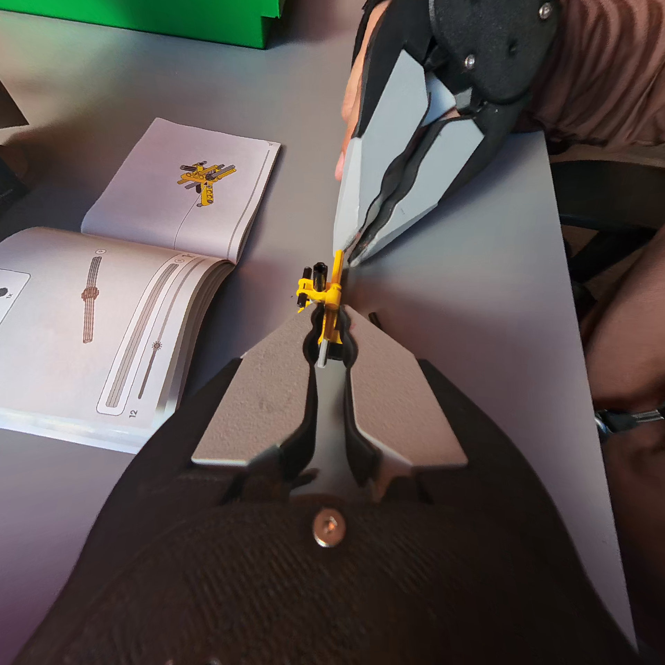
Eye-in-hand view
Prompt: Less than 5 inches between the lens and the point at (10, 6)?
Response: No

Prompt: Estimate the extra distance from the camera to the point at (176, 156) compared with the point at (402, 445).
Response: 5.7 inches

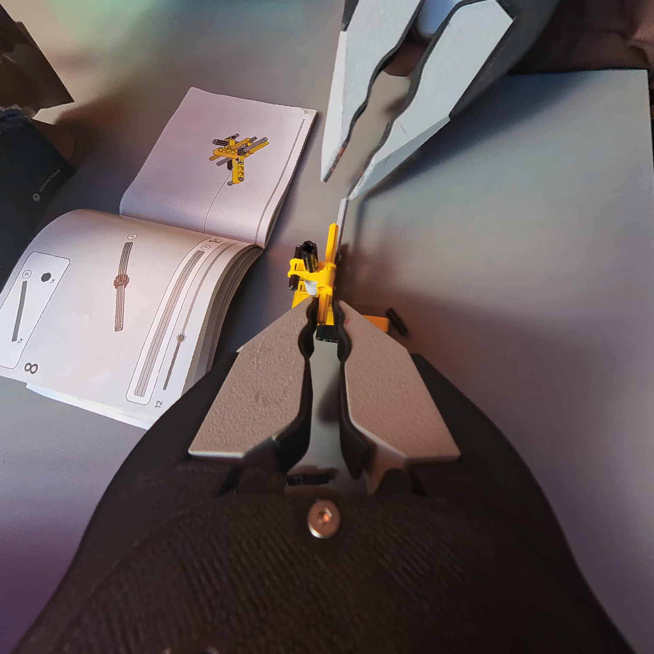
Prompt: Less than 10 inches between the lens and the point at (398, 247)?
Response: Yes

